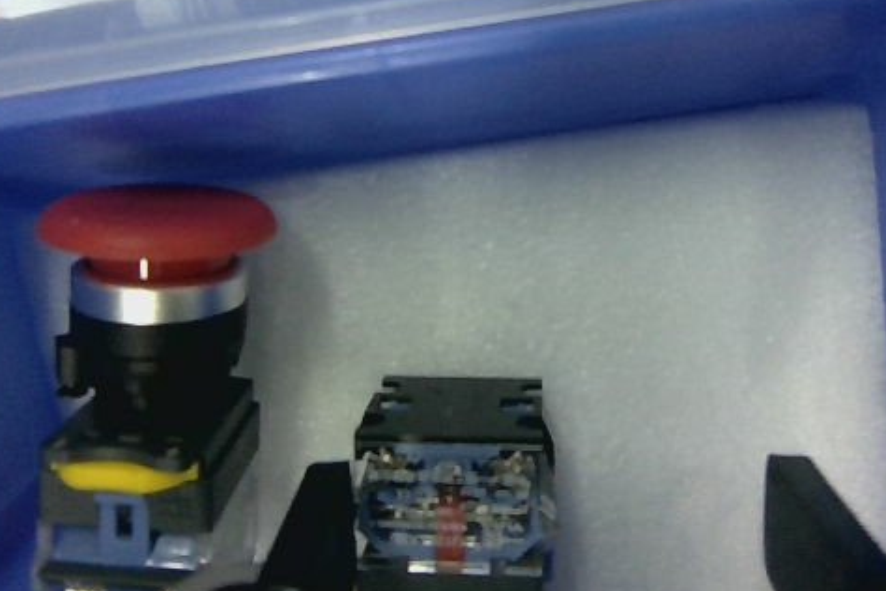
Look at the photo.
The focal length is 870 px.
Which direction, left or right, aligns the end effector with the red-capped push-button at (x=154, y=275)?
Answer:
left
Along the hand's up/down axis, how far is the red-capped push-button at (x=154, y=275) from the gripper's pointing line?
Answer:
up by 4.3cm
